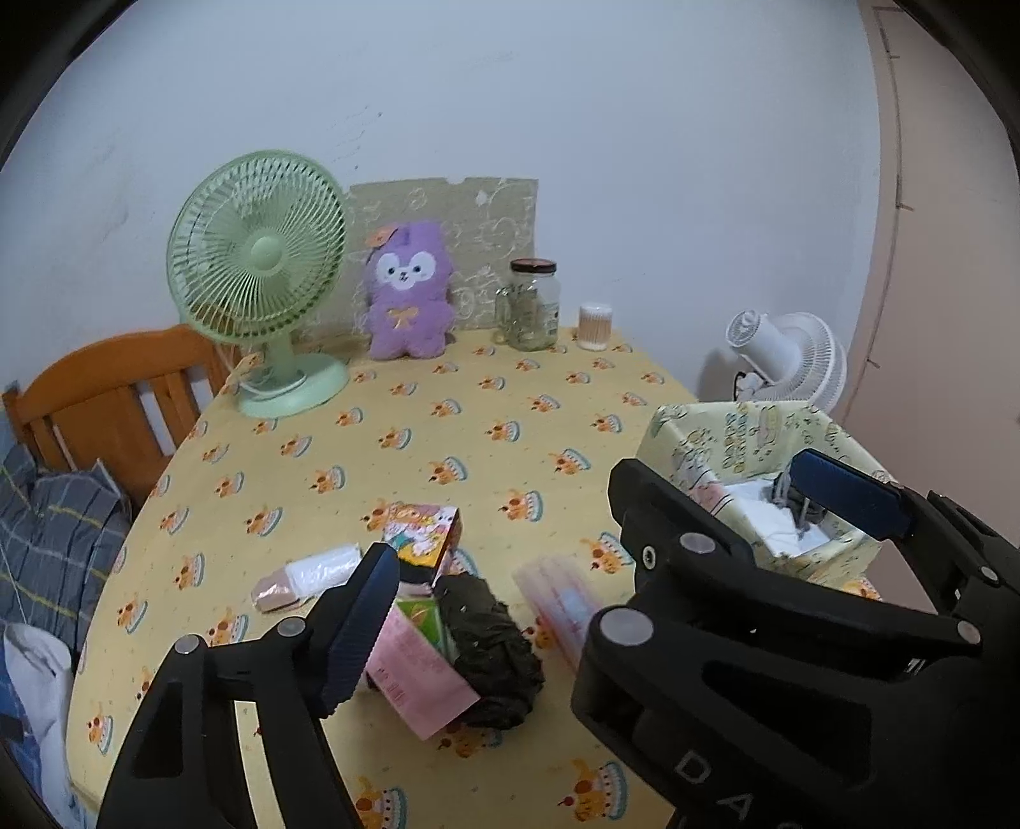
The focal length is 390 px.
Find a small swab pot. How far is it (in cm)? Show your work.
Location: (596, 325)
Endpoints: (591, 350), (597, 303)
Size in pixels = √((597 - 591)² + (350 - 303)²) = 47 px
True size ≈ 7.9 cm
Distance = focal length × true size / size in pixels = 390 × 7.9 / 47 = 65.6 cm
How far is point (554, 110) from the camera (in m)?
0.480
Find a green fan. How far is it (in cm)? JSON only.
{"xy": [255, 268], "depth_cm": 30.0}
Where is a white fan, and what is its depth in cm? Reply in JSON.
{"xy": [790, 357], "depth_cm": 63.9}
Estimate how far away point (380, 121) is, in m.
0.438
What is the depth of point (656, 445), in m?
0.266
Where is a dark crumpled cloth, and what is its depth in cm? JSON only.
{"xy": [493, 644], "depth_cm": 19.1}
